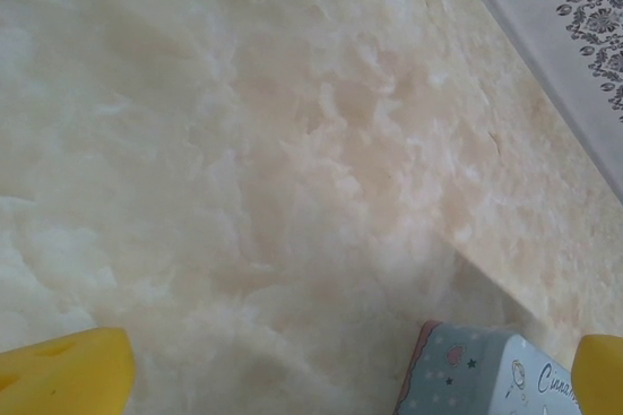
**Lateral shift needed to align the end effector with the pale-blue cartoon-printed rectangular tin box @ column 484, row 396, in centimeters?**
Right 8.4 centimeters.

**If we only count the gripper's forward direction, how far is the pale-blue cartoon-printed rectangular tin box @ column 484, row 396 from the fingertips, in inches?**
5.0 inches.

